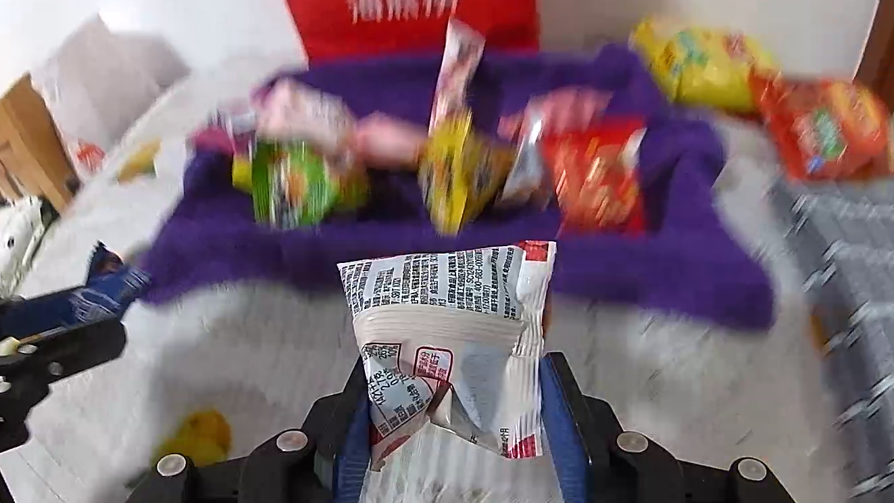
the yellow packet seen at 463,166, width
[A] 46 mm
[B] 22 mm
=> A
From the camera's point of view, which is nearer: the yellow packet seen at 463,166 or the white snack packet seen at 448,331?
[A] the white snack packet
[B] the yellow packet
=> A
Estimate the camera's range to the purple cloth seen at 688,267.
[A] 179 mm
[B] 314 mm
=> A
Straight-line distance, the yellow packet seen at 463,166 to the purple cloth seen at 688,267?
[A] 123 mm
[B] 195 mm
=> A
